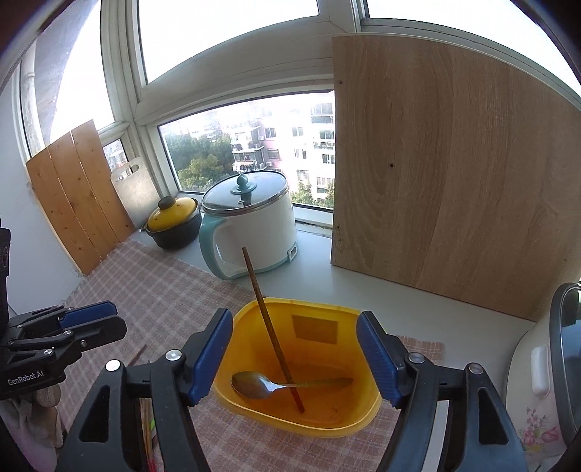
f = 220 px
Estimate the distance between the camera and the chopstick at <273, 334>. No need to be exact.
9 in
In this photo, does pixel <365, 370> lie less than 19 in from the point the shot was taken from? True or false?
true
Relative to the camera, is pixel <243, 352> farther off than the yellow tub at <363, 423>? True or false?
true
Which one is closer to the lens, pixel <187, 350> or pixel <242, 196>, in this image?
pixel <187, 350>
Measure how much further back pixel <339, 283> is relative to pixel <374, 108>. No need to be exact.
6 in
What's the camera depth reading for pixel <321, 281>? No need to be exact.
16 in
